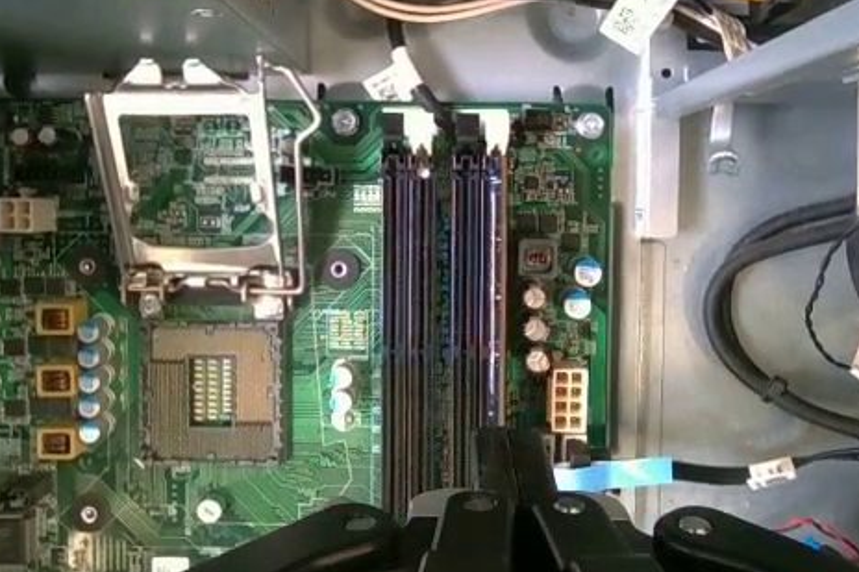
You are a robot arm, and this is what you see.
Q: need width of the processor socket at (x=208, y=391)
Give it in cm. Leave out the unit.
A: 4.0
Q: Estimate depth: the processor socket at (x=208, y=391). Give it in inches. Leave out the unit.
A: 8.6
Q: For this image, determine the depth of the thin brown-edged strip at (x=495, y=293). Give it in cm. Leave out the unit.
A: 20.6
